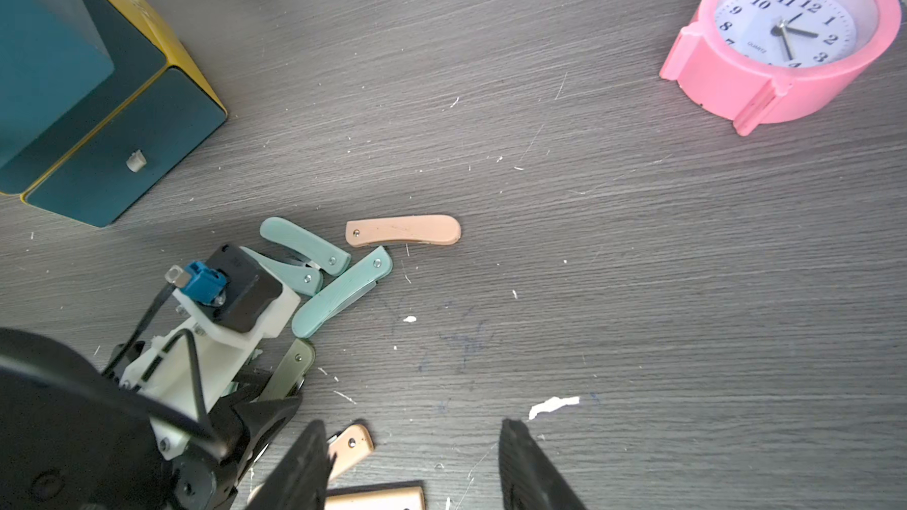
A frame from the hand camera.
The three-part move needed to put the fingertips on the pink alarm clock is 240 mm right, 109 mm up and 197 mm forward.
